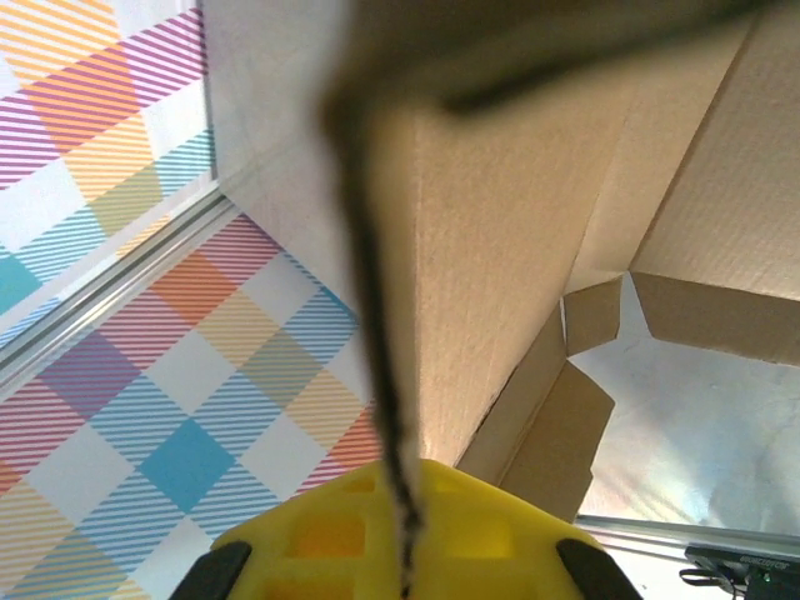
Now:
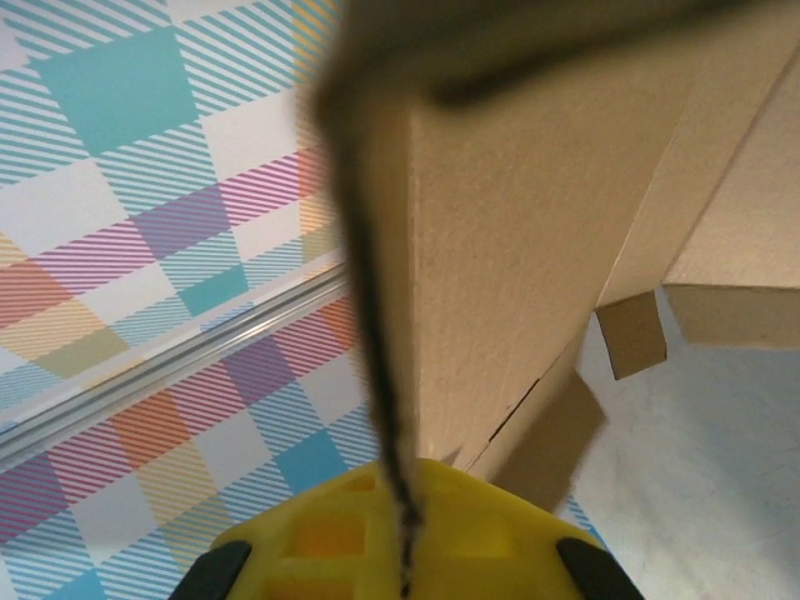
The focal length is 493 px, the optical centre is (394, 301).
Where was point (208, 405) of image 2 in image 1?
[34, 433]
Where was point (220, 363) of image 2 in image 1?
[37, 379]
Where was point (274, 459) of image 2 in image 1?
[137, 469]
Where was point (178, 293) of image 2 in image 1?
out of view
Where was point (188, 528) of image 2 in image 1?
[46, 581]
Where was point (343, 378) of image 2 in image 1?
[197, 356]
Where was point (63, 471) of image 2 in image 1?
out of view
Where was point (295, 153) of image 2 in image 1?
[20, 91]
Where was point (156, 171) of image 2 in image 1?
out of view
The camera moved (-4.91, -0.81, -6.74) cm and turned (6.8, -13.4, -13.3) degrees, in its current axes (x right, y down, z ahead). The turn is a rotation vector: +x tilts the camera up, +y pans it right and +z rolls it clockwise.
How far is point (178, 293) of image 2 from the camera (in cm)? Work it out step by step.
Match in image 1: out of view, so can't triangulate
Depth ≈ 61.7 cm
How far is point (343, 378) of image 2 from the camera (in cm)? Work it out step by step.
Match in image 1: (197, 356)
Lens distortion: small
With the camera's turn undone = (197, 356) rotated by (-6.8, 13.4, 13.3) degrees = (305, 379)
Shift in x = 305 − 343 = -38 px
Pixels from centre = 305 − 394 = -89 px
Depth = (focal length × move right − pixels from centre × move ahead) ÷ shift = (493 × (-4.91) − (-89) × (-6.74)) ÷ (-38) = (-2420.63 − 599.86) ÷ (-38) = -3020.49 ÷ (-38) = 79.5 cm
